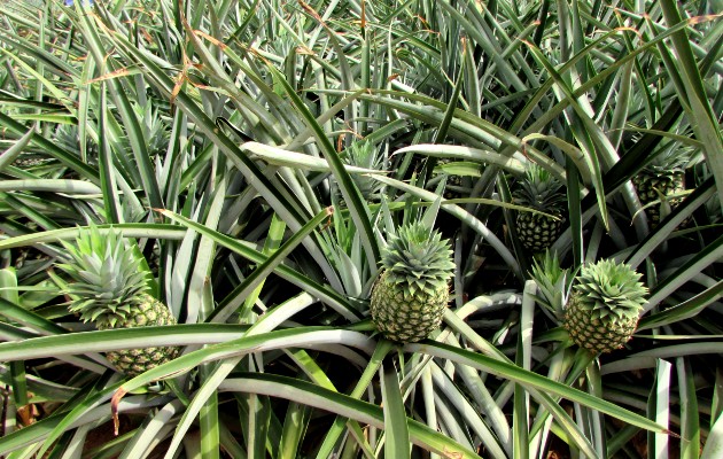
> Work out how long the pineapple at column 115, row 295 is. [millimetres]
The real-world length of the pineapple at column 115, row 295 comes to approximately 240 millimeters.
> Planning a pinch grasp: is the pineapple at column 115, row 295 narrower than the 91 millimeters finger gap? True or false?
false
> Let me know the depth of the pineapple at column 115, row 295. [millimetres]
Relative to the camera, the pineapple at column 115, row 295 sits at a depth of 961 millimeters.
